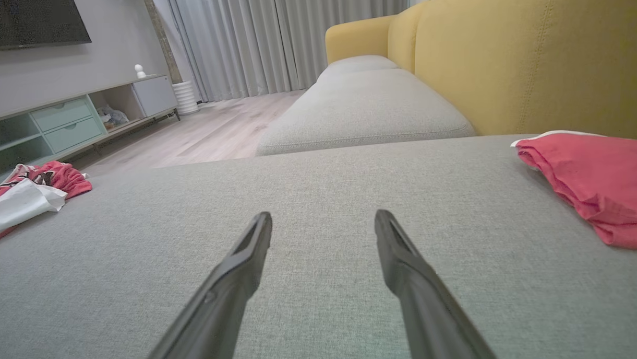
Operator: What depth would a depth sensor at the camera report for point column 35, row 146?
(A) 1.7 m
(B) 0.9 m
(C) 0.5 m
(D) 0.2 m
Robot: A
Operator: From this vantage point, how far off is point column 242, row 57?
(A) 2.2 m
(B) 3.7 m
(C) 6.0 m
(D) 1.3 m
Robot: B
Operator: Does point column 565, row 273 or point column 261, row 53 sit farther from the camera?
(A) point column 261, row 53
(B) point column 565, row 273
Robot: A
Operator: How far is point column 183, row 134 from point column 35, row 146?
(A) 2.3 m
(B) 1.0 m
(C) 1.5 m
(D) 3.5 m
Robot: B
Operator: How far away does point column 183, row 134 sit from the point where this was shot?
(A) 2.4 m
(B) 1.4 m
Robot: A
Operator: What's the z-distance of point column 365, row 55 from the camera?
(A) 1.2 m
(B) 2.6 m
Robot: B
Operator: Estimate the true distance between point column 127, row 348 and point column 565, row 273.
(A) 0.2 m
(B) 0.3 m
(C) 0.5 m
Robot: B
